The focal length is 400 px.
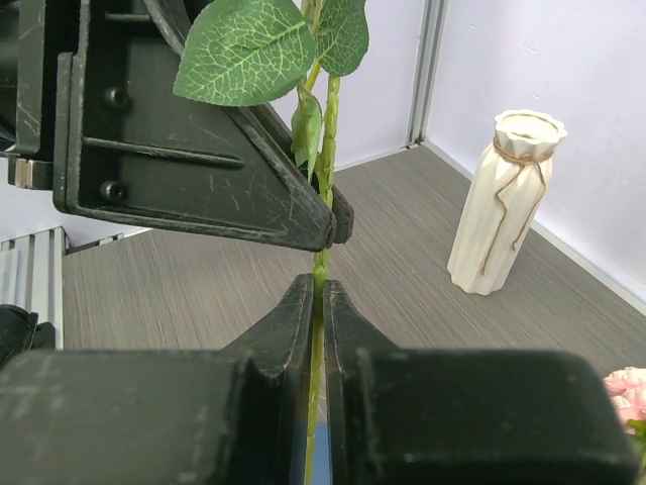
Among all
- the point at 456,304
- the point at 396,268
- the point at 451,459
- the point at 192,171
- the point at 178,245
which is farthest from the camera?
the point at 178,245

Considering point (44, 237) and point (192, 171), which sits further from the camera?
point (44, 237)

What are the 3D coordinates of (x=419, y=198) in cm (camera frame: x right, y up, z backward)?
(16.9, 7.7, -70.4)

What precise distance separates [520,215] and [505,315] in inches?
5.97

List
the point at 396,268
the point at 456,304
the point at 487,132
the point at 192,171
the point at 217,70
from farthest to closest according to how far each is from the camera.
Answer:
the point at 487,132
the point at 396,268
the point at 456,304
the point at 192,171
the point at 217,70

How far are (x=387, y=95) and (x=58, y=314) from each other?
2.227 ft

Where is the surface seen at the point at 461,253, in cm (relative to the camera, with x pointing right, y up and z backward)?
(18.2, -1.5, -52.2)

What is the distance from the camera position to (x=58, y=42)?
0.405 ft

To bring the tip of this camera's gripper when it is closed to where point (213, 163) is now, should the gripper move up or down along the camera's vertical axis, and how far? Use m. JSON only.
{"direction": "up", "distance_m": 0.043}

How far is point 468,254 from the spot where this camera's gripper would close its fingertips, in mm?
407

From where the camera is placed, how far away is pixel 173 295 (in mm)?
560

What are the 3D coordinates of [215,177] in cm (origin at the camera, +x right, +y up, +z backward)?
(-3.5, 2.1, -12.8)

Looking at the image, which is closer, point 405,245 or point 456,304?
point 456,304

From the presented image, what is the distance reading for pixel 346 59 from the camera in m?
0.137

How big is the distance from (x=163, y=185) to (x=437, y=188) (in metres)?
0.651

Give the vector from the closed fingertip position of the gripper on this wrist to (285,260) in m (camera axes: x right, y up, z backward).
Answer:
(-0.057, -0.010, -0.455)

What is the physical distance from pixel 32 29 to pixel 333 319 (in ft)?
0.414

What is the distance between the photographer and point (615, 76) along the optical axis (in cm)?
49.2

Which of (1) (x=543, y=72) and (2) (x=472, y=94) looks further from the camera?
(2) (x=472, y=94)

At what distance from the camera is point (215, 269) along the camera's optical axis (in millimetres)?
594

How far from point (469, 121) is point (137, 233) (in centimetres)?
62.8

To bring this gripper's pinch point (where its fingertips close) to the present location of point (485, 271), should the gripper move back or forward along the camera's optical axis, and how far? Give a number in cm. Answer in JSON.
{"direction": "forward", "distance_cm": 36.1}

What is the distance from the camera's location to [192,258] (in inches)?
24.12

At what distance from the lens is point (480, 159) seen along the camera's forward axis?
17.77 inches

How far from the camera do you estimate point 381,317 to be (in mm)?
525

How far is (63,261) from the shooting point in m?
0.613

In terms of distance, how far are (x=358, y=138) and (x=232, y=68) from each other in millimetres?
750
